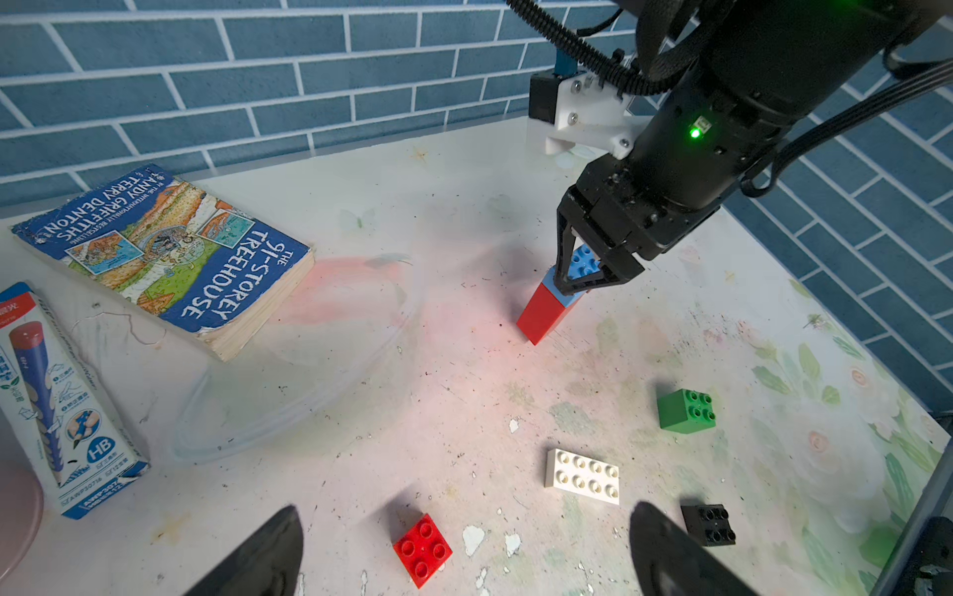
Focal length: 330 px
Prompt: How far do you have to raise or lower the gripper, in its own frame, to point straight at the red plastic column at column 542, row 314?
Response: Down by 5.9 cm.

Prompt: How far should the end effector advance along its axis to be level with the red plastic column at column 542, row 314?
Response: 23.7 cm.

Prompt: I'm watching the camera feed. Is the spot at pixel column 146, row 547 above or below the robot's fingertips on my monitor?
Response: Below.

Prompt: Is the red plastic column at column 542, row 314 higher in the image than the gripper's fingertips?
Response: Yes.

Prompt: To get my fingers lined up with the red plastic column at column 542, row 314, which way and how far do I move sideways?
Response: Right by 7.6 cm.

